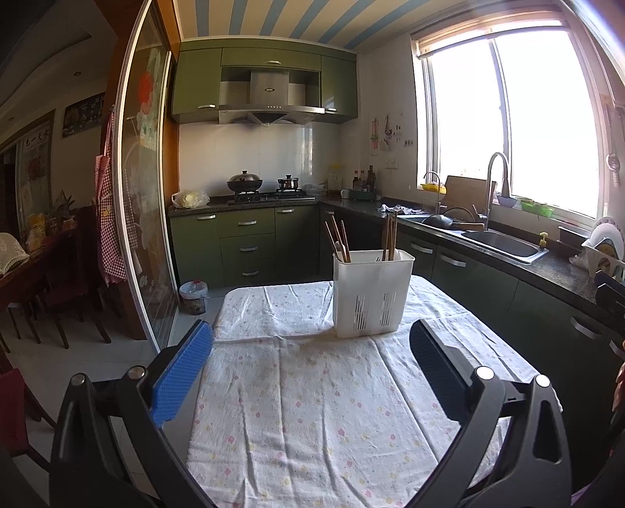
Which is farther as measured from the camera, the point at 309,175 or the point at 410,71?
the point at 309,175

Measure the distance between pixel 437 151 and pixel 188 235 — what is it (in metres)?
2.023

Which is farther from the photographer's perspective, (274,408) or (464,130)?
(464,130)

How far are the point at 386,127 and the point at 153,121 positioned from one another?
1.847m

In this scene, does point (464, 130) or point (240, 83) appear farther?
point (240, 83)

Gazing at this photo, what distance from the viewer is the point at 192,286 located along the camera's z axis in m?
1.782

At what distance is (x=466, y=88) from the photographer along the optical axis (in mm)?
1076

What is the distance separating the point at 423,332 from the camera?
94mm

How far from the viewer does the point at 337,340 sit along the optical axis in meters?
0.431

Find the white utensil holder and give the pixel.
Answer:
(371,293)

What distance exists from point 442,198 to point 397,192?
0.484 metres

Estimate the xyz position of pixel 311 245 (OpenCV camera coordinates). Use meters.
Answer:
(0.010, -0.094, 2.131)

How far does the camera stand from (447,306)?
526mm

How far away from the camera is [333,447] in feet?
0.731

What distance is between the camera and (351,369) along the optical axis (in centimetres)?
36.0

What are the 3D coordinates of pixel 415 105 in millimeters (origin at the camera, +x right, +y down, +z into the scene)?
(807, -1155, 1451)

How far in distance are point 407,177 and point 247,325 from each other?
1723mm

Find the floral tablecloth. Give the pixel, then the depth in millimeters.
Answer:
(313,410), 281 millimeters

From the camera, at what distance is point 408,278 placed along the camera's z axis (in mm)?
409
